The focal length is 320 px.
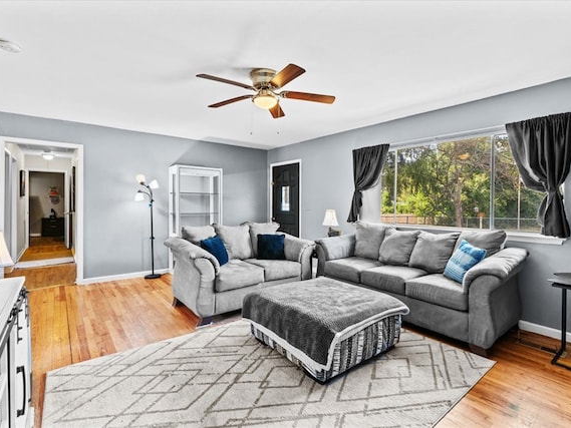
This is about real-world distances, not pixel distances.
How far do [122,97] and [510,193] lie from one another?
177 inches

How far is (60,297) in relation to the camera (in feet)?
14.6

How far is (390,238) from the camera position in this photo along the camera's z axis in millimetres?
4024

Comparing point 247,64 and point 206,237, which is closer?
point 247,64

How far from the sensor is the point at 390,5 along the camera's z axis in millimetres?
1999

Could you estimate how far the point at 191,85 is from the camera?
3426 mm

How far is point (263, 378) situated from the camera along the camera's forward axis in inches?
93.0

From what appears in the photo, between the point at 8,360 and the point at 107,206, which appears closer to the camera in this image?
the point at 8,360

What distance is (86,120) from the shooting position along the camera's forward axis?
4887 mm

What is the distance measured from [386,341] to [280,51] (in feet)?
8.27

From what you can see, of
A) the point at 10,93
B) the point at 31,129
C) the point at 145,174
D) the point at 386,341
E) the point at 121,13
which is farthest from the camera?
the point at 145,174

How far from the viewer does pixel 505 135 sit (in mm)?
3436

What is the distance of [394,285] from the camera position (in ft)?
10.9

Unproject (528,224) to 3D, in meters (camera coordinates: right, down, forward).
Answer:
(2.55, 0.11, 3.27)

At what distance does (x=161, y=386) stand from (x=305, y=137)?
4614 mm

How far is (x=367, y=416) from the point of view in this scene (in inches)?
75.9

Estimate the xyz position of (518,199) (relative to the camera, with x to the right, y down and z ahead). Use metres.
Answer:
(2.50, -0.15, 3.35)

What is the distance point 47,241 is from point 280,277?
8.79 meters

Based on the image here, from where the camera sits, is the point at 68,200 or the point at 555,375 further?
the point at 68,200

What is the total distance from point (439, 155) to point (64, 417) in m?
4.39

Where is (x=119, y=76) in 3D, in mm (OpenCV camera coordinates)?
(-1592, -1327, 3195)

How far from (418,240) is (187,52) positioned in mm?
3076

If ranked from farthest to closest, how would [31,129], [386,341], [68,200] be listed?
[68,200] > [31,129] > [386,341]
